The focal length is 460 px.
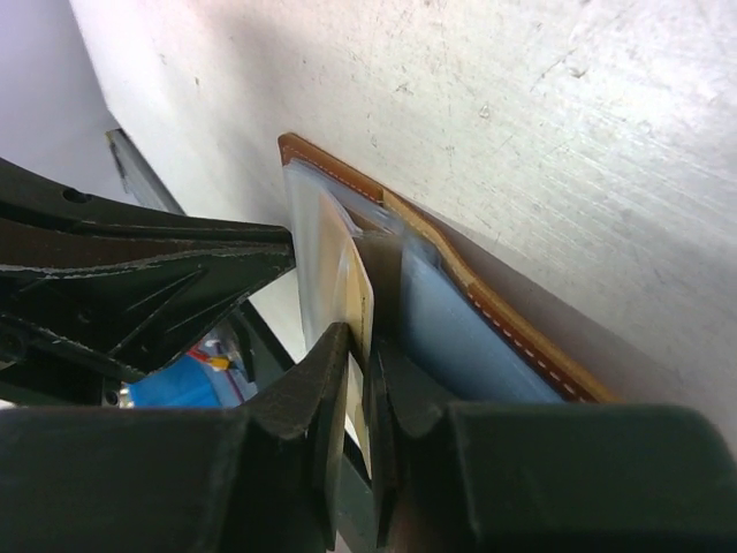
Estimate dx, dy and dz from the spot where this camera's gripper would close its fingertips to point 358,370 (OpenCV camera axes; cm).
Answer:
(0.1, 1.0, -1.2)

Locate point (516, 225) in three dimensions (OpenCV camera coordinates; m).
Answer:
(0.031, -0.010, 0.093)

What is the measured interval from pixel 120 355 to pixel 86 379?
0.019m

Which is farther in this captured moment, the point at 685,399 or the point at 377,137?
the point at 377,137

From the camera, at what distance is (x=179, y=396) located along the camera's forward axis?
715mm

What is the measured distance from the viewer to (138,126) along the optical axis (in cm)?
39.6

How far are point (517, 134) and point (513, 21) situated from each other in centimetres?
1.9

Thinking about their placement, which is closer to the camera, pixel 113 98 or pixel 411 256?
pixel 411 256

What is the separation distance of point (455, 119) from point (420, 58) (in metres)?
0.015

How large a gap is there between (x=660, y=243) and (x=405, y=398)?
5.0cm

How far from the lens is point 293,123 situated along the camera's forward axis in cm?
15.6

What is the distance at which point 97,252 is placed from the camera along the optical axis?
0.489ft

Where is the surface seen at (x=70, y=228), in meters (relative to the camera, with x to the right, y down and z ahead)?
(-0.100, -0.016, 0.153)

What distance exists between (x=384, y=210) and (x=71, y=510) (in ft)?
0.360

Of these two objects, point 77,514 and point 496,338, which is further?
point 496,338

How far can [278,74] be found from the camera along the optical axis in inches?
5.95

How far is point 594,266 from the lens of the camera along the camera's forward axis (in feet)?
0.267

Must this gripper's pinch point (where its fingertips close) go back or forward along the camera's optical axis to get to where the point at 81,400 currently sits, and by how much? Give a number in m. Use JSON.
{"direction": "forward", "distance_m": 0.022}

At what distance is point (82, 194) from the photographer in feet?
0.531

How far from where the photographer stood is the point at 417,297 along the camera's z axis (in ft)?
0.405

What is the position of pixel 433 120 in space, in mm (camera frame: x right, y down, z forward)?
(15, -34, 100)

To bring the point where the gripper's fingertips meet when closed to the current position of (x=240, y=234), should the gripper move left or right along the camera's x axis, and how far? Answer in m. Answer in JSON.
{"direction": "left", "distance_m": 0.046}

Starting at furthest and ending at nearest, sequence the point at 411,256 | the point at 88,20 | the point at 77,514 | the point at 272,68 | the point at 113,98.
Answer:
1. the point at 113,98
2. the point at 88,20
3. the point at 272,68
4. the point at 411,256
5. the point at 77,514

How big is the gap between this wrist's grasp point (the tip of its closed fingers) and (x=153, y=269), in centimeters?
7.7

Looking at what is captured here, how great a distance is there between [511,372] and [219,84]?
0.173 metres

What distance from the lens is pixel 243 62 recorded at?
17.0 centimetres

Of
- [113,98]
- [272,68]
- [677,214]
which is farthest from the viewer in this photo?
[113,98]
